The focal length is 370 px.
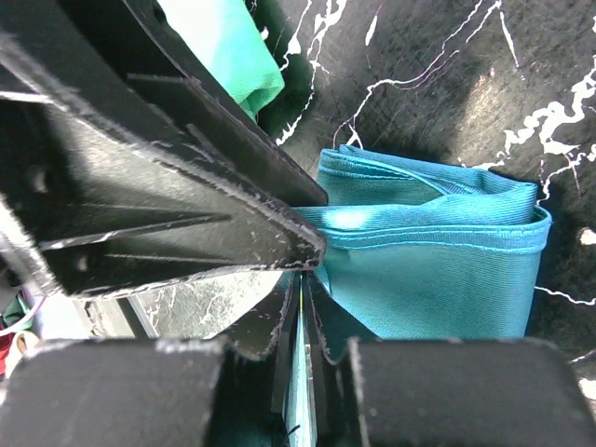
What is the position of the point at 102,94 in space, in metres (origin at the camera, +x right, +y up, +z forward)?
(-0.041, 0.027, 0.074)

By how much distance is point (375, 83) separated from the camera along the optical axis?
141 millimetres

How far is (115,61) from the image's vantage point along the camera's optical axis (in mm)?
98

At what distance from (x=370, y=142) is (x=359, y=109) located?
0.014m

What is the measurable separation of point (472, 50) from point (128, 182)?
113 mm

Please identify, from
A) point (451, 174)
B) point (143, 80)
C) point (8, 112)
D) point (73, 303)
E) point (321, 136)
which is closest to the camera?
point (8, 112)

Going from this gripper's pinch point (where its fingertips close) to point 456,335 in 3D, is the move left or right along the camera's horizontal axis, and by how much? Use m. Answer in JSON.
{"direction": "right", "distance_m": 0.055}

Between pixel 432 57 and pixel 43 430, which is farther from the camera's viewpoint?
pixel 432 57

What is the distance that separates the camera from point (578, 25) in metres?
0.099

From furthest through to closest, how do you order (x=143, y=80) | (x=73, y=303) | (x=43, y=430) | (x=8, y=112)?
1. (x=73, y=303)
2. (x=143, y=80)
3. (x=8, y=112)
4. (x=43, y=430)

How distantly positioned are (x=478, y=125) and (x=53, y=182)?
12.7cm

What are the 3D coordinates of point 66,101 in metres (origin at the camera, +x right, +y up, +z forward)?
(-0.044, 0.024, 0.068)

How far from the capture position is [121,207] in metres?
0.100

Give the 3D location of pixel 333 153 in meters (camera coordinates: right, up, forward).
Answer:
(0.012, 0.028, 0.137)

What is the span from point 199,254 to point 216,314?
0.488 feet

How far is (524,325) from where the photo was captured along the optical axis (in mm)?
119

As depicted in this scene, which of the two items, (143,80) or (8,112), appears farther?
(143,80)

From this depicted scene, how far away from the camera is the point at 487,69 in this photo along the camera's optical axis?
0.378 ft

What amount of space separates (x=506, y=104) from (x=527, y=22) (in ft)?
0.076

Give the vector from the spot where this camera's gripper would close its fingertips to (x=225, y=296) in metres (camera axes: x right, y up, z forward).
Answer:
(-0.047, -0.025, 0.087)

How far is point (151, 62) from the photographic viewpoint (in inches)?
3.89

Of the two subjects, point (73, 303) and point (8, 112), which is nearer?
point (8, 112)

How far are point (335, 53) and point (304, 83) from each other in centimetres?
2.0

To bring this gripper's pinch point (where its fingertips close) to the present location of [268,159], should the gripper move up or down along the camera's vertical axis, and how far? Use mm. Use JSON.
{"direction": "up", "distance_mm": 41}

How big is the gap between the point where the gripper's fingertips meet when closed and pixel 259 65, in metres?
0.090

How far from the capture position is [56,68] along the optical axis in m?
0.067

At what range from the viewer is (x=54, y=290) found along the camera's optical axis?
10.0 cm
